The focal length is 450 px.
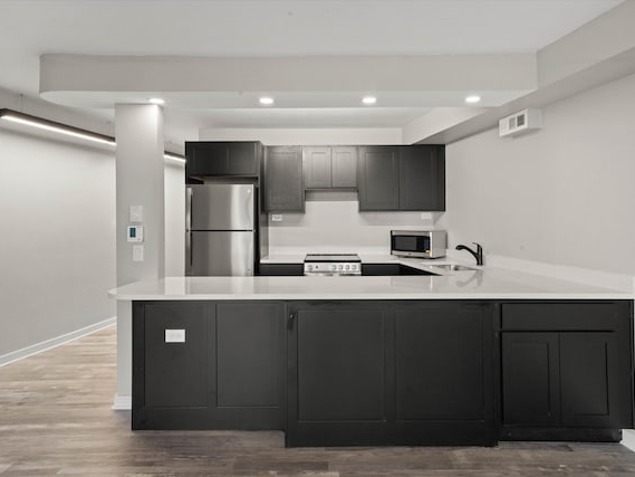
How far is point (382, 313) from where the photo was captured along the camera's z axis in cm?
268

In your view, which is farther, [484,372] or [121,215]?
[121,215]

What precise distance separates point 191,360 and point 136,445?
1.86ft

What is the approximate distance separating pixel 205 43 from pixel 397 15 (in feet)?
3.96

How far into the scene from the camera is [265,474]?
2.38 meters

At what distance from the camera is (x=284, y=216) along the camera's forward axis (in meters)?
5.60

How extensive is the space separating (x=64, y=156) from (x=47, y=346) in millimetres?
2050

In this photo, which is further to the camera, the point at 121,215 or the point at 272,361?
the point at 121,215

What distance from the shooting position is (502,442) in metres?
2.66

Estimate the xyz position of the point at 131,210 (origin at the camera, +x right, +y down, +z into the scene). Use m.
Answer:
(-1.42, -0.21, 3.52)

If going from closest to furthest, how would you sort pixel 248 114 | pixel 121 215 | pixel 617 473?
pixel 617 473
pixel 121 215
pixel 248 114

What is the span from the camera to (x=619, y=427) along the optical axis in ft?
8.39

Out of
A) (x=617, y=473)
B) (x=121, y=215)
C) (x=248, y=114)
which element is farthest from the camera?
(x=248, y=114)

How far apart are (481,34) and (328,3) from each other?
997 millimetres

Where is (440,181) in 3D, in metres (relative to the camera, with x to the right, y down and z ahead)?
(1.41, -0.65, 5.17)

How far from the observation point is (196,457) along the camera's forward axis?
2563 millimetres

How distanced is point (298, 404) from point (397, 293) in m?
0.88

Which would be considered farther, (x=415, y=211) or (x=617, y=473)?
(x=415, y=211)

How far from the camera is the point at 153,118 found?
349 centimetres

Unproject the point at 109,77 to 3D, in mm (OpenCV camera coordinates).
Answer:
(-1404, -1089, 3120)

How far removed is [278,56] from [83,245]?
12.1 ft

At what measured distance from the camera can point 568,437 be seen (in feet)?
8.59

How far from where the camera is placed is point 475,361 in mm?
2642
